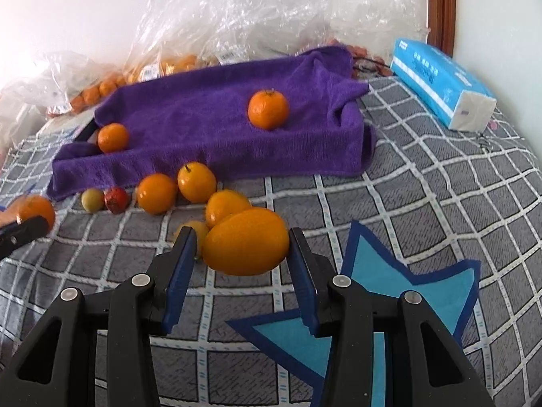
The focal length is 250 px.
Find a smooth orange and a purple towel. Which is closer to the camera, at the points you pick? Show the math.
Smooth orange: pixel (197, 182), depth ≈ 18.8 cm
Purple towel: pixel (179, 119), depth ≈ 30.8 cm
Depths: 18.8 < 30.8
Answer: smooth orange
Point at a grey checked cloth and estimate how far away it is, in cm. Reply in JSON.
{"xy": [442, 197], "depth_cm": 15.2}
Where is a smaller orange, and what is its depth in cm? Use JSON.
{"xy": [112, 139], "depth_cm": 26.3}
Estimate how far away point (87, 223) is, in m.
0.201
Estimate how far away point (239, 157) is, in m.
0.202
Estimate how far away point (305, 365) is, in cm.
9.4
